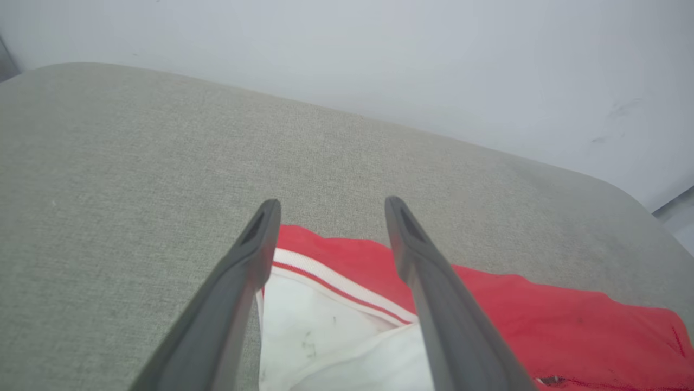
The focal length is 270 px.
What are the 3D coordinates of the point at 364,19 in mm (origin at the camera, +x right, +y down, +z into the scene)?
(35, -310, 495)

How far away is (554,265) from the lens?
288mm

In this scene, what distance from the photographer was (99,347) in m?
0.146

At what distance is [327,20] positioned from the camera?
1.624ft

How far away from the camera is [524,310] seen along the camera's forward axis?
22.8 cm

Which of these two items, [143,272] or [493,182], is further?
[493,182]

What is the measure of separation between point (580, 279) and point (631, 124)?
66.0 cm

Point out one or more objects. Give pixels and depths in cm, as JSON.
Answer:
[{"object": "garment", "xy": [541, 326], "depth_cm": 22.5}]

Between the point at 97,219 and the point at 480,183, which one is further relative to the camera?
the point at 480,183

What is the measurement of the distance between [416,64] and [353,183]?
380mm

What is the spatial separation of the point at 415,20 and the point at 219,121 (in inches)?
16.05

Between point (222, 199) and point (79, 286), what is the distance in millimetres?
110

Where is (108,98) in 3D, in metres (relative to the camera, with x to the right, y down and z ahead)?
(-0.281, -0.103, 0.306)

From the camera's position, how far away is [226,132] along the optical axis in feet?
1.017

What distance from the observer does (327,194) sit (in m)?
0.274

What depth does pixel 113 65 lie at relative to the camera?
1.184 ft

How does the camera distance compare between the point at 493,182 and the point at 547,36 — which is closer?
the point at 493,182

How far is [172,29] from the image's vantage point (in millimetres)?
499
